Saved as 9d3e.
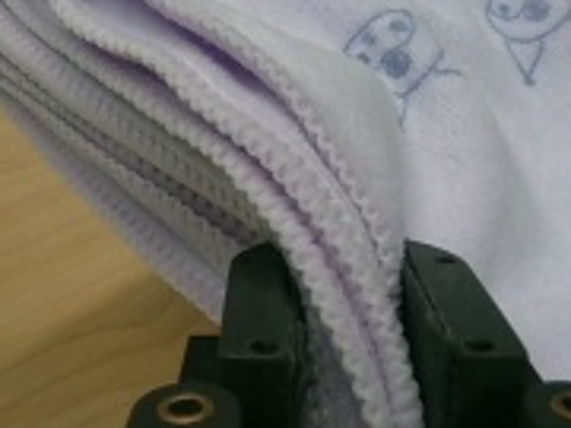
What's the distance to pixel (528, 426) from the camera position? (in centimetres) 6.8 centimetres
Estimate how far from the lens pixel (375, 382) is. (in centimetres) 8.3 centimetres
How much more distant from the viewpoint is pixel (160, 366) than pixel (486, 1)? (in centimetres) 7.9 centimetres
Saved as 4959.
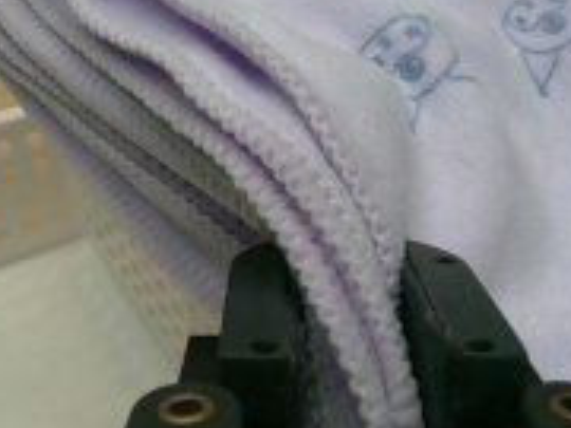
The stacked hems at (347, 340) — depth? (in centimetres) 8.5 centimetres
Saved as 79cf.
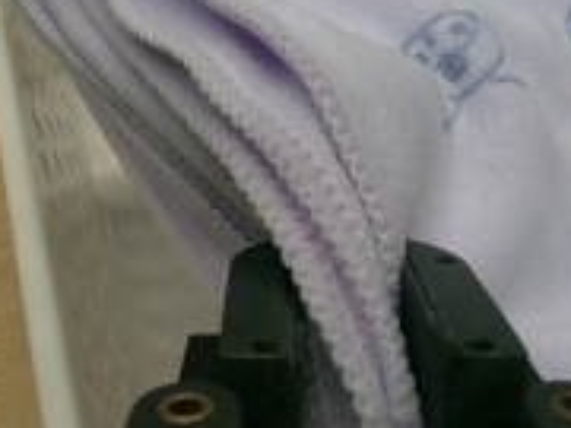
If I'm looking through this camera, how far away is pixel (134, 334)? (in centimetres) 20.9 centimetres
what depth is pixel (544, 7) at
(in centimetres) 17.1 centimetres
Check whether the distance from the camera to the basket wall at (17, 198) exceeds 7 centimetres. Yes
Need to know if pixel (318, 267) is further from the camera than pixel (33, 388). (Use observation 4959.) No
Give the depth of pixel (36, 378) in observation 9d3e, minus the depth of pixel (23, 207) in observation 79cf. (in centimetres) 9.3 centimetres
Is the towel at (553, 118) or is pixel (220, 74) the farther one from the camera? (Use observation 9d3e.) The towel at (553, 118)
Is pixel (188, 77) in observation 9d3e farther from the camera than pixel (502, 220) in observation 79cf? No
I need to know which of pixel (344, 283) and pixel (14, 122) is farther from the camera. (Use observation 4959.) Pixel (14, 122)
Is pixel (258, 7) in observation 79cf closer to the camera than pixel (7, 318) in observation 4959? Yes
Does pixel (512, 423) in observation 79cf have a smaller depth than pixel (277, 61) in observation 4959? Yes
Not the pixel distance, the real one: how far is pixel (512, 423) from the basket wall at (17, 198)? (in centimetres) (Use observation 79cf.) 10.8 centimetres
